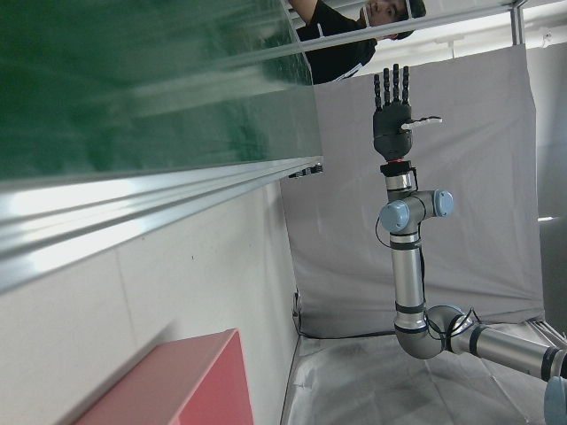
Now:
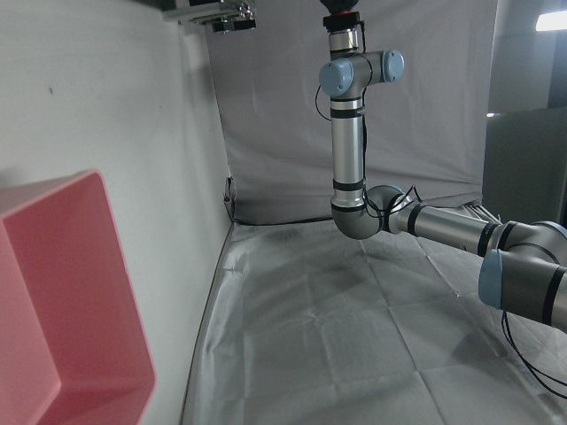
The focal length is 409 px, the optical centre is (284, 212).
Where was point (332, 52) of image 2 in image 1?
[389, 191]
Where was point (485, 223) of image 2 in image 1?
[546, 348]
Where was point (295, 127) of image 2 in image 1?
[355, 246]
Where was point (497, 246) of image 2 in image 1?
[560, 373]
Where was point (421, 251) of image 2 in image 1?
[486, 370]
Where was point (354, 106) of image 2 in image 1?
[412, 240]
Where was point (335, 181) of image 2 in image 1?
[397, 303]
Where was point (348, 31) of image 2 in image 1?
[402, 174]
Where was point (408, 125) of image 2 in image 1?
[462, 244]
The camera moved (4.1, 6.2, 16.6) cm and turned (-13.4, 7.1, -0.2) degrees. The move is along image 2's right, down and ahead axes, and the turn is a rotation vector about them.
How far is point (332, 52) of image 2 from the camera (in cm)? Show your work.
In image 1: (389, 191)
Lens distortion: small
Without the rotation = (389, 191) rotated by (13.4, -7.1, 0.2) degrees = (339, 94)
Parallax in y = 94 - 52 = 42 px
Pixels from centre = 94 - 212 = -118 px
Depth = (focal length * move down - pixels from centre * move ahead) / parallax = (409 * 6.2 - (-118) * 16.6) / 42 = (2535.8 - (-1958.8)) / 42 = 4494.6 / 42 = 107.0 cm
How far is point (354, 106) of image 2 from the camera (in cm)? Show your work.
In image 1: (412, 240)
Lens distortion: small
Without the rotation = (412, 240) rotated by (13.4, -7.1, 0.2) degrees = (359, 145)
Parallax in y = 145 - 106 = 39 px
Pixels from centre = 145 - 212 = -67 px
Depth = (focal length * move down - pixels from centre * move ahead) / parallax = (409 * 6.2 - (-67) * 16.6) / 39 = (2535.8 - (-1112.2)) / 39 = 3648 / 39 = 93.5 cm
